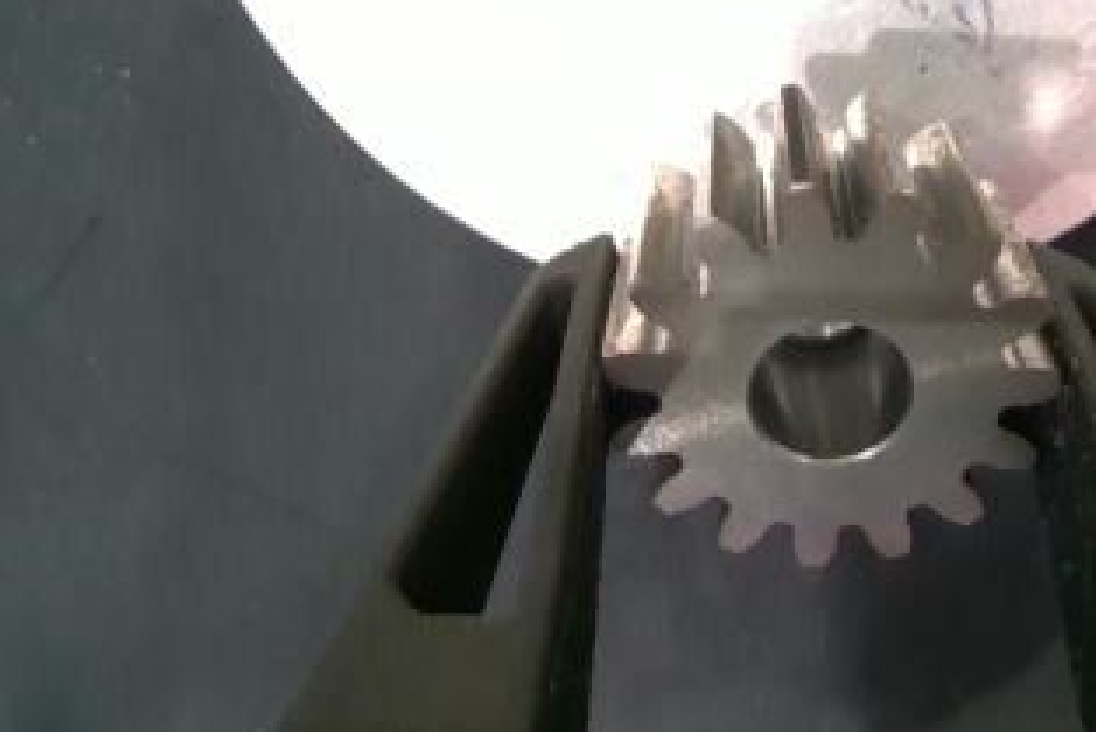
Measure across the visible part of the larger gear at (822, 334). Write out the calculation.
Actual size ≈ 4.5 cm
Endpoints: (723, 115), (910, 527)
Size in the image = sqrt((910 - 723)^2 + (527 - 115)^2) = 452 px
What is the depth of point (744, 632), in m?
0.190
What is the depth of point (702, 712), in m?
0.199
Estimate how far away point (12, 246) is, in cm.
16.5
